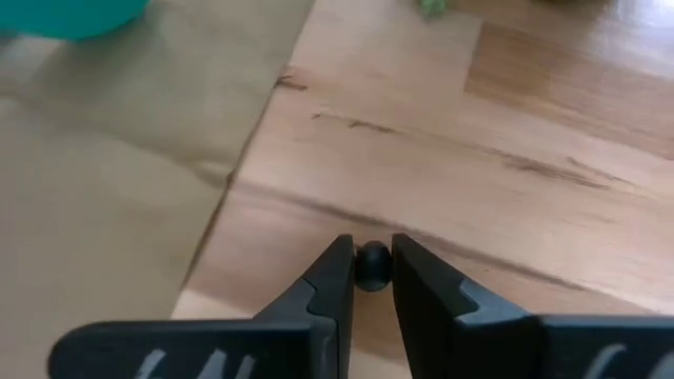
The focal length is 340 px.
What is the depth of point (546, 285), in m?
0.119
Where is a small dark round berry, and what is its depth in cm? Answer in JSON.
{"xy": [371, 262], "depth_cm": 10.9}
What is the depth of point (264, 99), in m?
0.127
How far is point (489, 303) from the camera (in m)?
0.064
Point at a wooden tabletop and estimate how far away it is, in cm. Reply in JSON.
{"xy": [506, 137], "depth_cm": 12.8}
